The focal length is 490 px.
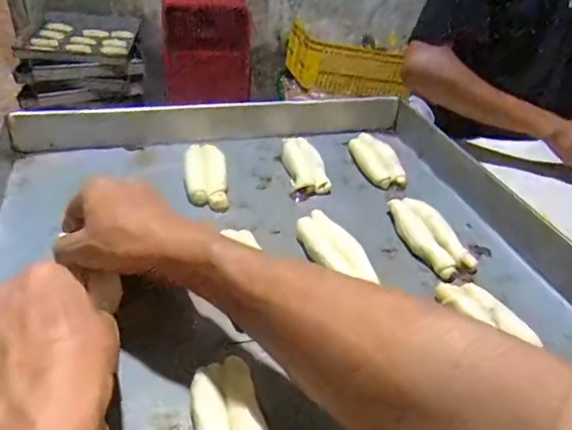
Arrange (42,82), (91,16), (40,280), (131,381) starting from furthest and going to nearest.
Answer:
(91,16) → (42,82) → (131,381) → (40,280)

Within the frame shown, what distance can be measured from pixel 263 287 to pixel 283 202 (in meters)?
0.249

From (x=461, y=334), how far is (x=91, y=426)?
6.20 inches

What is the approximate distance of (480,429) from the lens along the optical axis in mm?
192

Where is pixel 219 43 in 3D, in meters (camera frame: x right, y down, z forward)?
(-0.340, -0.871, 2.504)

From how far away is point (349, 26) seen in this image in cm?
243.6

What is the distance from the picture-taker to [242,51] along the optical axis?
8.274 ft

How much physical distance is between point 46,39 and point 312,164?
6.398ft

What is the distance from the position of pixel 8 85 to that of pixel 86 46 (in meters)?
0.633

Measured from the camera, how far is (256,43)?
8.216 ft

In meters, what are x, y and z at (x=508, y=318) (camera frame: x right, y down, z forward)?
(0.165, 0.077, 0.365)

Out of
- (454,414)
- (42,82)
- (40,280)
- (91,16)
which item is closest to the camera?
(454,414)

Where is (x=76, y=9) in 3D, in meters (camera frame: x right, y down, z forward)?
(-1.004, -0.984, 2.357)

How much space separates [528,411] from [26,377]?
8.10 inches

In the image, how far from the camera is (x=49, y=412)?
0.662 ft

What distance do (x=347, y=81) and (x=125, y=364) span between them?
6.397ft

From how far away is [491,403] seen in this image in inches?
7.48

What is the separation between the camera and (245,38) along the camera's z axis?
8.206 ft

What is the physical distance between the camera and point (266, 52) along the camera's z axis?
252.1 cm

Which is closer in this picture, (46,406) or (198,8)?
(46,406)

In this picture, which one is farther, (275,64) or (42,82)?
(275,64)

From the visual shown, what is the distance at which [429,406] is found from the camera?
0.204 m
